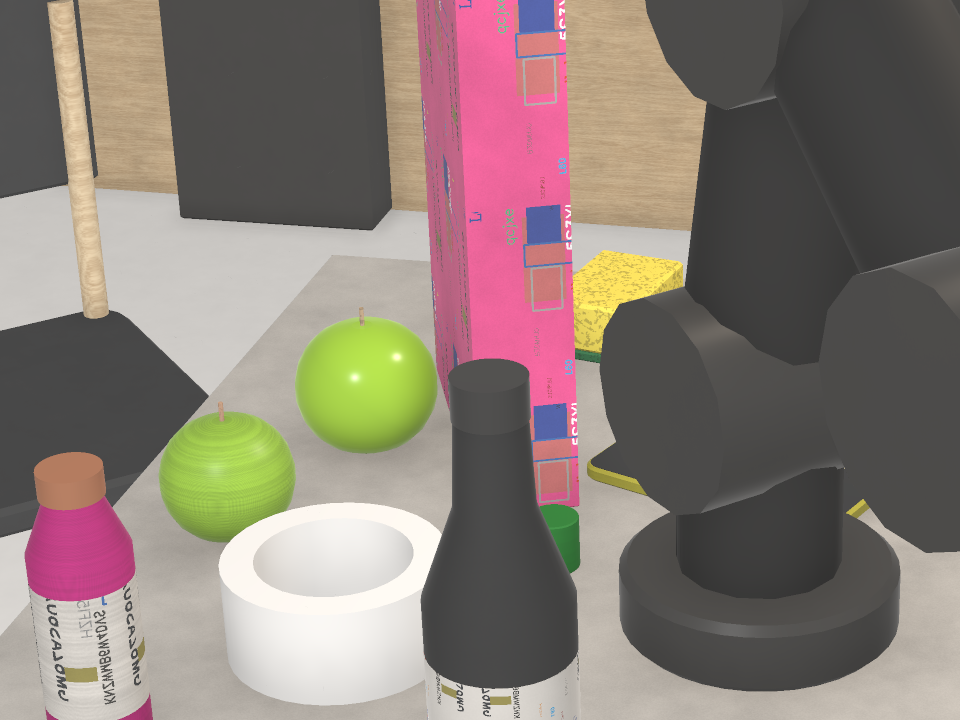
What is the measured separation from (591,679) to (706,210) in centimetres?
23.2

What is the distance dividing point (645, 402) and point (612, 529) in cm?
17.2

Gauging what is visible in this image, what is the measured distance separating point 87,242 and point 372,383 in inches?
55.99

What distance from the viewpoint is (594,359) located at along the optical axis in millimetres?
1458

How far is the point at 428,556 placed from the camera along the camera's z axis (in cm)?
115.6

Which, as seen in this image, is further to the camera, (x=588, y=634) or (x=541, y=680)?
(x=588, y=634)

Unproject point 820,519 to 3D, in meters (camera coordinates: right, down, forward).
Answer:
(0.156, 0.073, 1.127)

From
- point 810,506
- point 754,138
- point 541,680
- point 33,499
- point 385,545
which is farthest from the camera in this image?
point 33,499

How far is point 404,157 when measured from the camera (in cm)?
422.3

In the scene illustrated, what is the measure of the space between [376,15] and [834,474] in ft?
10.060

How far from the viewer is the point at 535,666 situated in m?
0.923

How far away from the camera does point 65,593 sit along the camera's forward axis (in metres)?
1.070

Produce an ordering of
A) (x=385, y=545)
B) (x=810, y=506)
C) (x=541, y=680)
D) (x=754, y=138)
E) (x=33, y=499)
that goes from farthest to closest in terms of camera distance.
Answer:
1. (x=33, y=499)
2. (x=385, y=545)
3. (x=810, y=506)
4. (x=754, y=138)
5. (x=541, y=680)

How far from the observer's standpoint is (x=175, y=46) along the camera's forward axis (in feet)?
13.578

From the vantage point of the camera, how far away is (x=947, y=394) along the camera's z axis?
0.818m

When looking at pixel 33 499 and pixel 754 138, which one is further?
pixel 33 499

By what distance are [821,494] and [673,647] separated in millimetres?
98

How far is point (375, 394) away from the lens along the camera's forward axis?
1321mm

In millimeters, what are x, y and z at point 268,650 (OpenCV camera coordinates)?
(-97, 133, 1129)

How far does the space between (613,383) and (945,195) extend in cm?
29.2

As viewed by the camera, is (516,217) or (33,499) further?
(33,499)

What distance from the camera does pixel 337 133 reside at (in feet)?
13.525

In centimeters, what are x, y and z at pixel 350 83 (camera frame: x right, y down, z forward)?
(-21.5, -45.9, 407.7)
